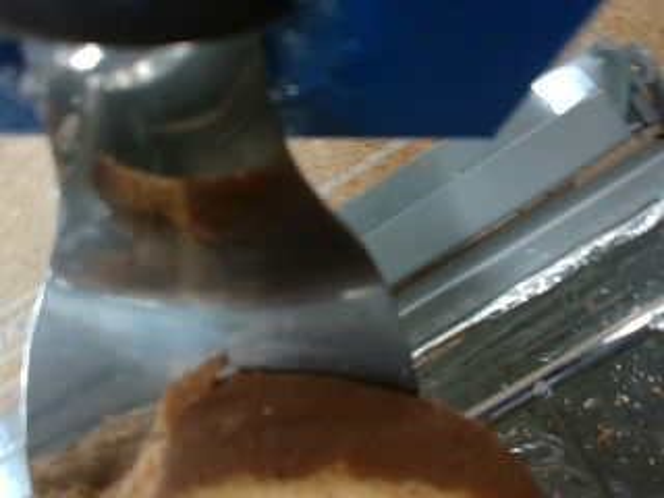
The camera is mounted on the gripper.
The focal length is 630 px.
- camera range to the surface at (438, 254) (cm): 14.7
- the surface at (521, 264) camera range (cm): 13.5
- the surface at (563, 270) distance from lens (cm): 13.2
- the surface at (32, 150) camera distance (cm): 20.8
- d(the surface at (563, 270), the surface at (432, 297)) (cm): 2.7
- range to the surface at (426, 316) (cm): 13.8
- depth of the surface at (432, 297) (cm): 13.8
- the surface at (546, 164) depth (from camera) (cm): 14.6
